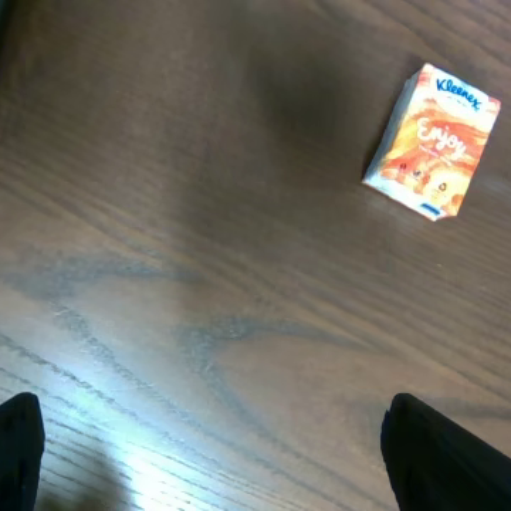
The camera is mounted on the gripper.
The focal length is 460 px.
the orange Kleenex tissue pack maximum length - 7.4 cm.
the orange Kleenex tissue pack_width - 5.2 cm.
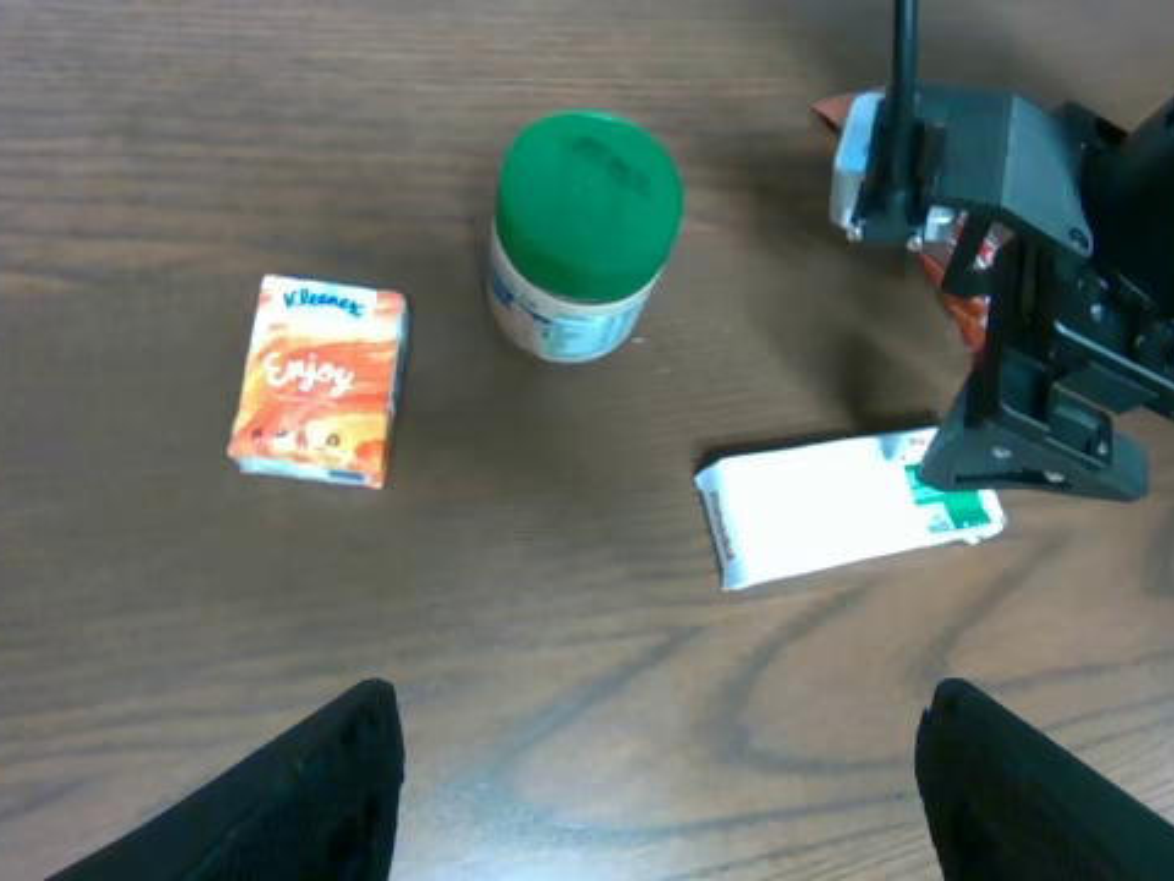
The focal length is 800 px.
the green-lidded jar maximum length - 9.5 cm.
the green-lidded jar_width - 5.9 cm.
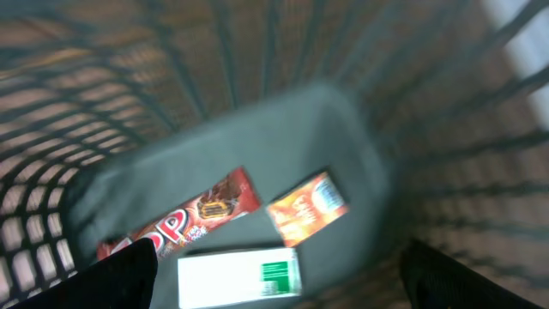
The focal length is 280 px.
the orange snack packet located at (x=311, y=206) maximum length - 7.7 cm.
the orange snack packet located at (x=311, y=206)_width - 5.2 cm.
